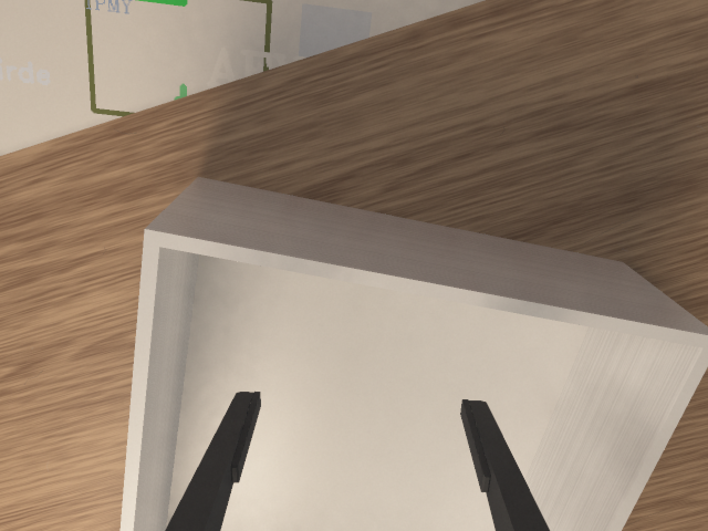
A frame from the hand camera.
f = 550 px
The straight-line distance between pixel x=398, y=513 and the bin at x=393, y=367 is 9 cm.
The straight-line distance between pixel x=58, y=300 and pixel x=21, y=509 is 13 cm.
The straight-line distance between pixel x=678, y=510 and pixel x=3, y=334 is 35 cm.
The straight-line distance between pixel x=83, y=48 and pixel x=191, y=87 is 4 cm.
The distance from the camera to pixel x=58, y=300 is 24 cm.
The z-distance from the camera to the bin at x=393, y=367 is 26 cm.
